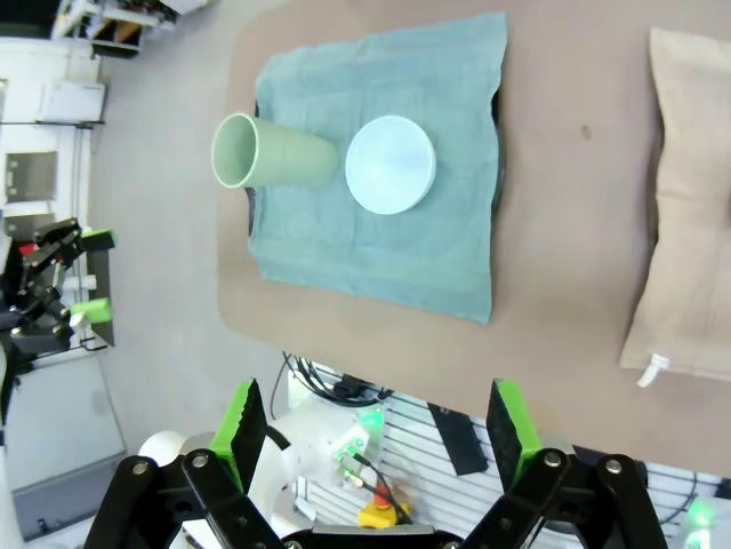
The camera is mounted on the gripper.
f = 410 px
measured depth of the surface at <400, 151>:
478 millimeters
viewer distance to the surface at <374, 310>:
523 millimeters
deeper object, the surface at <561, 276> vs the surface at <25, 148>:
the surface at <25, 148>
